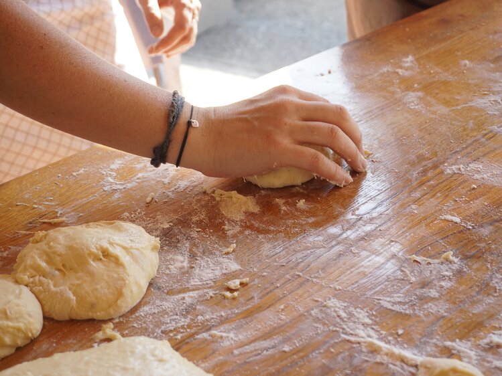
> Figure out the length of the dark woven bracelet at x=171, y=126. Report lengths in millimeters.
61mm
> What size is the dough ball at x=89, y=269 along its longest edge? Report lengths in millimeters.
103mm
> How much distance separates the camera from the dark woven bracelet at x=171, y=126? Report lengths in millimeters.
658mm
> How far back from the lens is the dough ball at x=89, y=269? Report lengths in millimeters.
590mm
